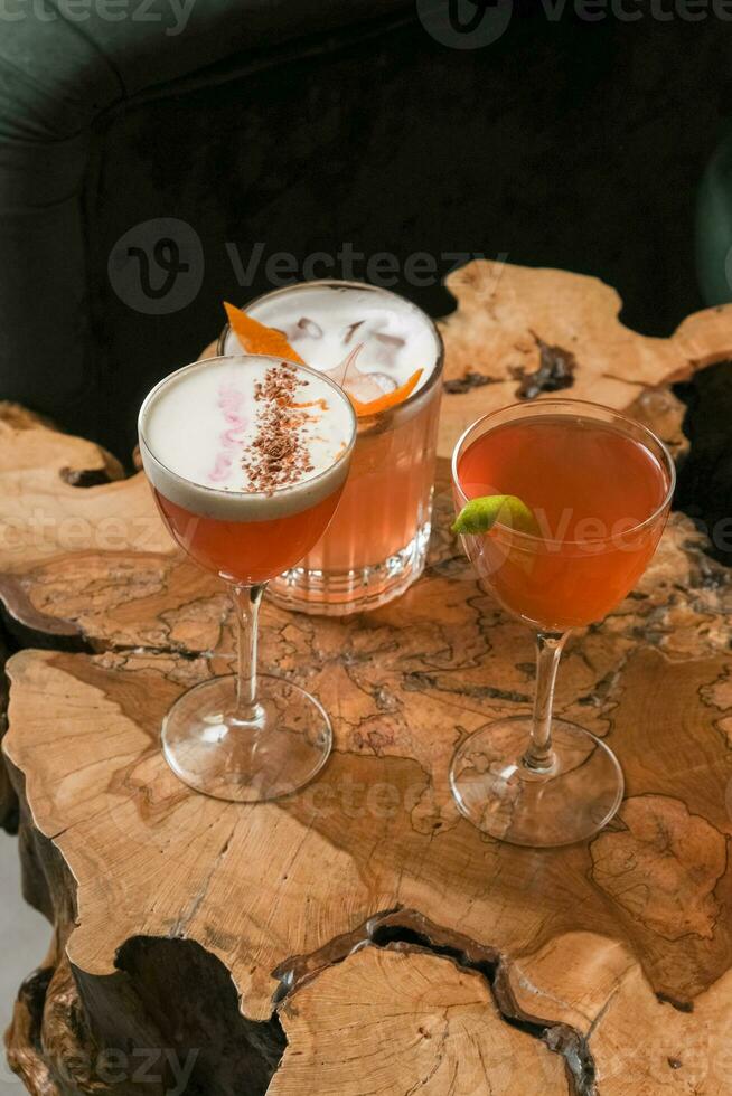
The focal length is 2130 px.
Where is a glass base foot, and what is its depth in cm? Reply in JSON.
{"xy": [533, 792], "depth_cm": 85.2}
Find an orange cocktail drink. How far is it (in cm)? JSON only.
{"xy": [247, 532], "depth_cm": 77.5}
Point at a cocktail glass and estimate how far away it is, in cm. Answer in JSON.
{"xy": [554, 597], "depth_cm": 77.1}
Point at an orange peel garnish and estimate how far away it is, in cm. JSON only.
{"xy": [282, 348], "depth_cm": 85.9}
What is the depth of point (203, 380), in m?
0.816
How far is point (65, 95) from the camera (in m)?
1.139
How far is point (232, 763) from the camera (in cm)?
85.5
